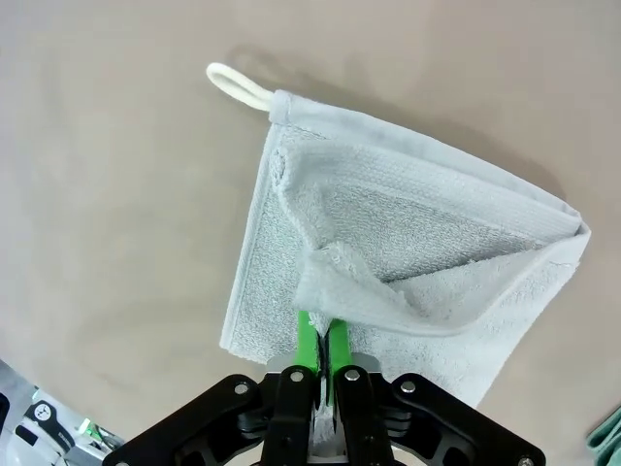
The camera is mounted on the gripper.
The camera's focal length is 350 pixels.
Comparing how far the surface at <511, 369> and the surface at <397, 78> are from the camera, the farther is the surface at <511, 369>.
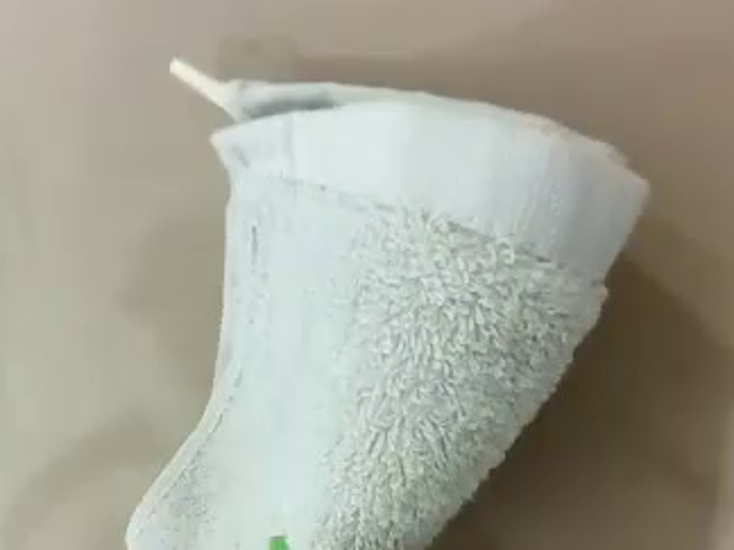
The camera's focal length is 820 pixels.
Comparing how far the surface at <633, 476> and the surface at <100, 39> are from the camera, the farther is the surface at <100, 39>.
